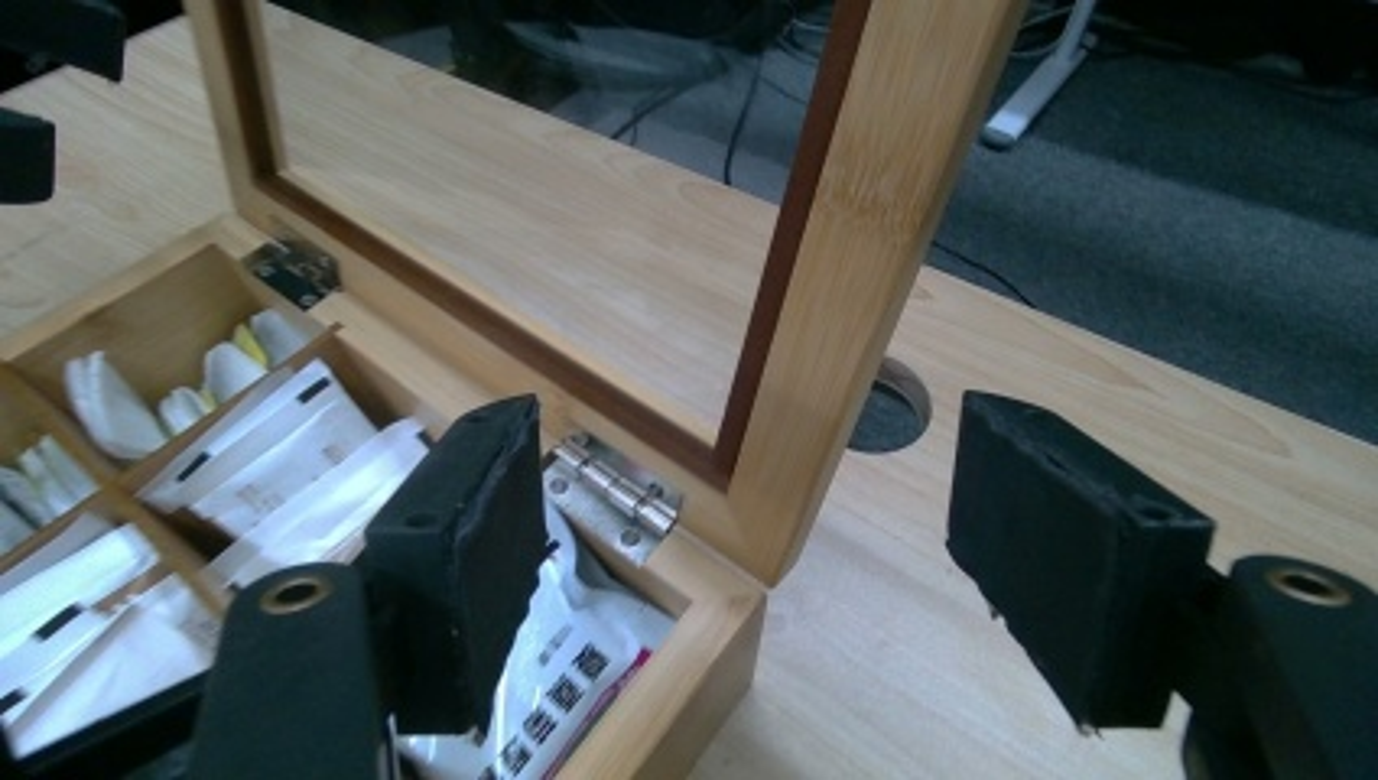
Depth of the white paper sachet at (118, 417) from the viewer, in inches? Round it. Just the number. 8
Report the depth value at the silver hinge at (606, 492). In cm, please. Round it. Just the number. 18
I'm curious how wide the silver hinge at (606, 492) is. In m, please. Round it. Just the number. 0.02
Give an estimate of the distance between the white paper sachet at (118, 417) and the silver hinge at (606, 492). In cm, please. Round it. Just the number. 16
